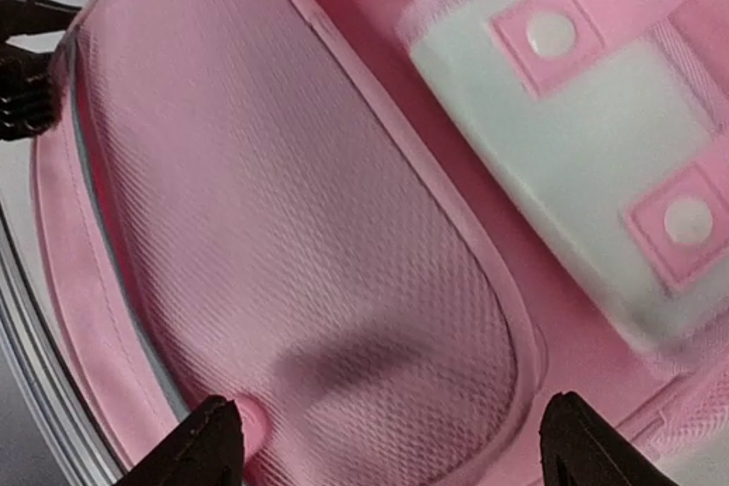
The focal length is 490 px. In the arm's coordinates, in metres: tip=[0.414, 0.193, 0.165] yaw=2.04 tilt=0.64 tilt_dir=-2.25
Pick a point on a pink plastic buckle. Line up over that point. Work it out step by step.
Pink plastic buckle: at (726, 168)
Going straight down, the gripper lands at: (492, 303)
Error right in the image ≈ 0.080 m
Error up in the image ≈ 0.055 m
Image right, in the arm's axes = (cos(yaw), sin(yaw)) = (cos(2.04), sin(2.04)) = (-0.452, 0.892)
Image up, in the arm's axes = (-sin(yaw), cos(yaw)) = (-0.892, -0.452)
Move = error right × image right + error up × image up = 0.080 × (-0.452, 0.892) + 0.055 × (-0.892, -0.452) = (-0.085, 0.047) m
Goal = tip + move = (0.414, 0.193) + (-0.085, 0.047) = (0.329, 0.240) m
Length of the move = √((-0.085)² + 0.047²) = 0.097 m
Lined up already (within 0.02 m)? 0.097 ≥ 0.02, so no
